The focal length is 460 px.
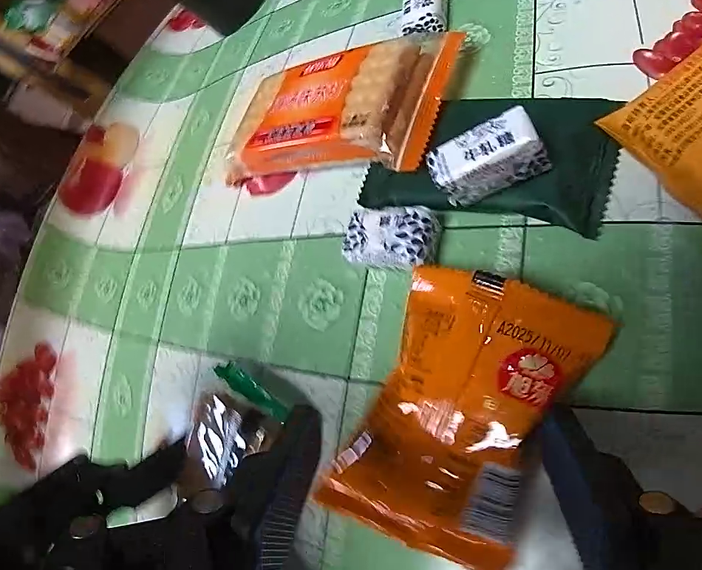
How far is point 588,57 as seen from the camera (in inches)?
5.70

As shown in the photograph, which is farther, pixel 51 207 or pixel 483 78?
pixel 51 207

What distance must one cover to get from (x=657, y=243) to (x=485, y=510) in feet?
0.317

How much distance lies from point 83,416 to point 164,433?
10.5cm

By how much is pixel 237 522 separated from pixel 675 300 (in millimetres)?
128

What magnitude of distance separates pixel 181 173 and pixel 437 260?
0.701 ft

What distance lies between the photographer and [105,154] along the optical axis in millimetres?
329

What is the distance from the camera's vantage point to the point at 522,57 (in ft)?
0.535

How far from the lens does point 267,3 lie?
320 mm

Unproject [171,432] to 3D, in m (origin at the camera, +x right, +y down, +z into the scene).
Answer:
(-0.100, 0.078, 0.226)

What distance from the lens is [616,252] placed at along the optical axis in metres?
0.123

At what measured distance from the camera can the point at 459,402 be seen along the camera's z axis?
121 mm

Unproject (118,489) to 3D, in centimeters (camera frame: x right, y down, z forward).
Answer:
(-10.5, 8.6, 16.5)

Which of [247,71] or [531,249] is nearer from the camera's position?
[531,249]

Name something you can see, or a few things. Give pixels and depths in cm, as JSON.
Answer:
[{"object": "orange snack bag", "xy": [457, 412], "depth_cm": 12.1}, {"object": "dark green wrapper", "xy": [581, 165], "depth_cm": 13.1}]

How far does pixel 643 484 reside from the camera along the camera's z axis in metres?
0.099

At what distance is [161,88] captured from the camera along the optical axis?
14.13 inches

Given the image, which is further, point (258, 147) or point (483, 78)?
point (258, 147)
